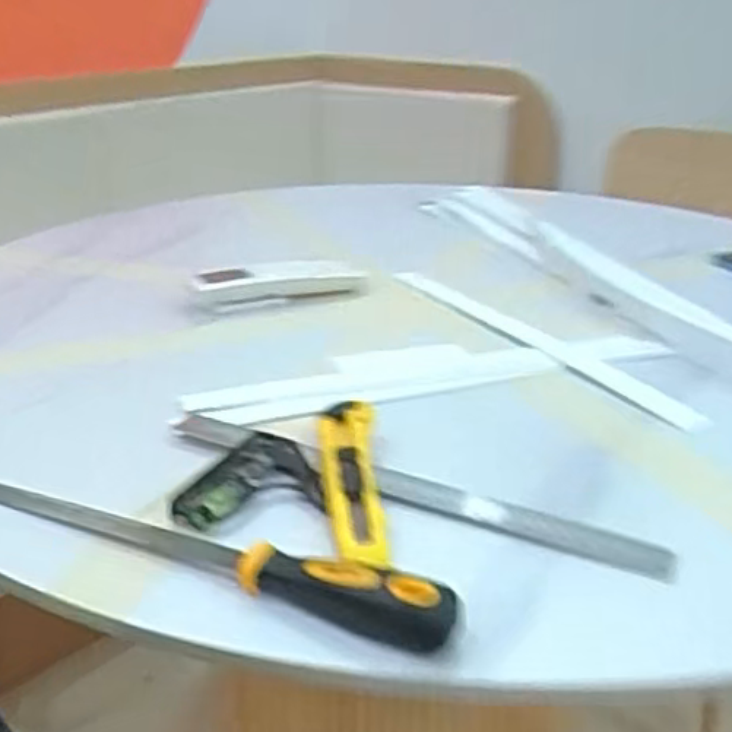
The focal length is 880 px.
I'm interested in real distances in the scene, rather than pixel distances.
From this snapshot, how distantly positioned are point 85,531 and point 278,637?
0.14 meters

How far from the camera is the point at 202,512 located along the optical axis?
48.4 cm

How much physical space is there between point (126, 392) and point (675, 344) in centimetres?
42.6

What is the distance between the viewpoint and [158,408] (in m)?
0.62

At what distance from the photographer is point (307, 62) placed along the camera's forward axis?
2.12 meters

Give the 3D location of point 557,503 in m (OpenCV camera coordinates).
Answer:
(0.106, 0.076, 0.513)

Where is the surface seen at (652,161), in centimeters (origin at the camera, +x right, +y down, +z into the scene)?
(44.5, -32.2, 140.8)

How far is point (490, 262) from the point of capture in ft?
3.35

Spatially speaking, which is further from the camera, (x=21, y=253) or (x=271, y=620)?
(x=21, y=253)

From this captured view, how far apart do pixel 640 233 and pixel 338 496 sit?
68.8cm

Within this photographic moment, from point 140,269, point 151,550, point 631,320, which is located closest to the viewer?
point 151,550

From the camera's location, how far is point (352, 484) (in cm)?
50.3

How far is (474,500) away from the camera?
515mm

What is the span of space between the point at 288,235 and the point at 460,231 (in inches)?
8.17

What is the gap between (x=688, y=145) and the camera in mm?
1380

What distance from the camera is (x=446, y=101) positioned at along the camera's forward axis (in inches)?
77.87

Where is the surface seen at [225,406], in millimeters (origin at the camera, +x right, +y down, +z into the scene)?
(-100, 29, 623)

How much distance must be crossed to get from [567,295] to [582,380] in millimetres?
209

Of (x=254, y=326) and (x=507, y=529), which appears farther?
(x=254, y=326)

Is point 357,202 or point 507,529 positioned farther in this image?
point 357,202

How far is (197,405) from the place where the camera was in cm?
62.3

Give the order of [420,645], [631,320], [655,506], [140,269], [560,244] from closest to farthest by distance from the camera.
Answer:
[420,645] → [655,506] → [631,320] → [140,269] → [560,244]

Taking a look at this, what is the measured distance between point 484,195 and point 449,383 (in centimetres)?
61.6
